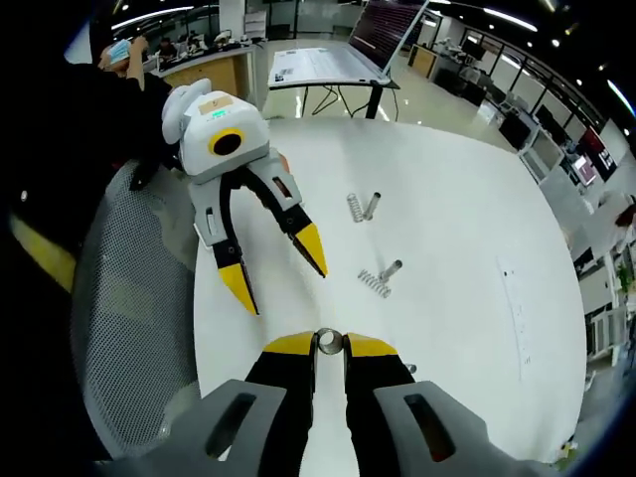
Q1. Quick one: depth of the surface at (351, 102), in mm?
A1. 2120 millimetres

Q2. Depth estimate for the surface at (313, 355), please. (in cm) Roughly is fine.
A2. 8 centimetres

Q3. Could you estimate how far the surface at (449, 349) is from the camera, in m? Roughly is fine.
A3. 0.26 metres

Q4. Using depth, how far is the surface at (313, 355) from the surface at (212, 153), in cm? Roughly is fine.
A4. 15 centimetres

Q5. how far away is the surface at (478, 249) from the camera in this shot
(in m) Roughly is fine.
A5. 0.35 metres

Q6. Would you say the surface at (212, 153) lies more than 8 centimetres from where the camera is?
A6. Yes

